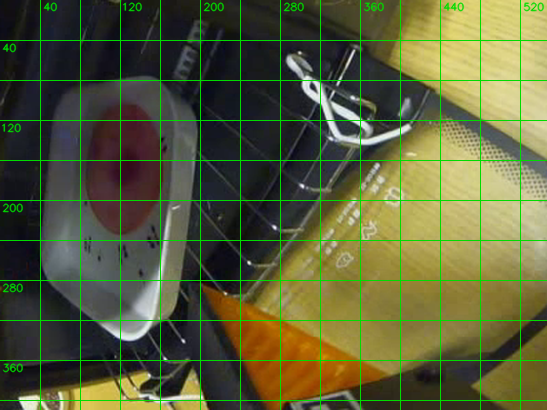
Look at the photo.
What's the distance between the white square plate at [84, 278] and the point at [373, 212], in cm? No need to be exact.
roughly 17 cm
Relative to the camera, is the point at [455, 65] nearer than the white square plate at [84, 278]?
yes
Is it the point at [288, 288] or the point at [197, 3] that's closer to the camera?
the point at [197, 3]
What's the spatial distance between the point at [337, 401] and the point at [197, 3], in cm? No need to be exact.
roughly 13 cm
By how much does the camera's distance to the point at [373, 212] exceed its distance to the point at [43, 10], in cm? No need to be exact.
roughly 14 cm
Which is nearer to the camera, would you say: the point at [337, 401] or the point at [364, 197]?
the point at [337, 401]
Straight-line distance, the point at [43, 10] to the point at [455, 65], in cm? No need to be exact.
roughly 18 cm
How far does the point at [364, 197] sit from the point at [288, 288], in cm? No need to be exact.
roughly 7 cm
